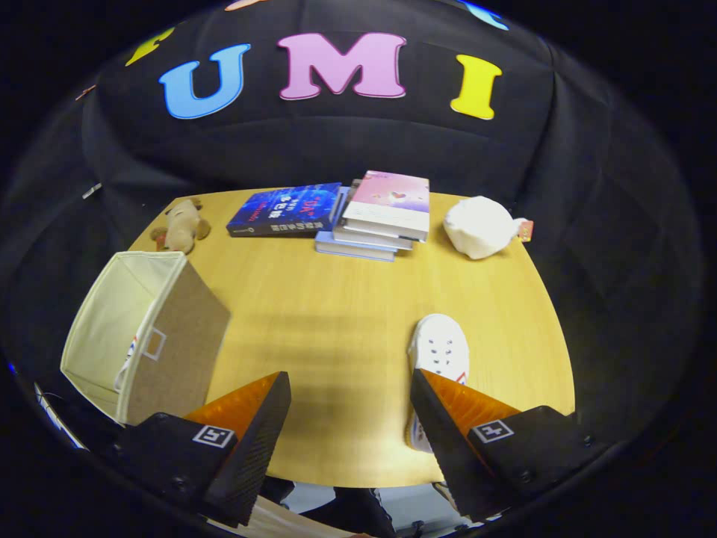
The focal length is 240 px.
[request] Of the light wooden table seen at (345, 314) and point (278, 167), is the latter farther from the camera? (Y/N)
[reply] Y.
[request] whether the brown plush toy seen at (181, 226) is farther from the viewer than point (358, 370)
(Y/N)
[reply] Y.
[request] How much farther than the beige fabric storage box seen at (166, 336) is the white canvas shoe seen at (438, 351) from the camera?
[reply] The white canvas shoe seen at (438, 351) is 89 mm farther back.
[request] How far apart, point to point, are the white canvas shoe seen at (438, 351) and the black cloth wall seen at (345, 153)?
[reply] Around 695 mm.
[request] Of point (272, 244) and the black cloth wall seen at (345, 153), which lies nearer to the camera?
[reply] Pretty sure it's point (272, 244).
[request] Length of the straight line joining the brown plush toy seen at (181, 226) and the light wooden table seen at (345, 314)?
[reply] Roughly 498 mm.
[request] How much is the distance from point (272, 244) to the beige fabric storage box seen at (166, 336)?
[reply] They're about 355 mm apart.
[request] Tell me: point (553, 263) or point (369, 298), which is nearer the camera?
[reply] Point (369, 298) is the nearer one.
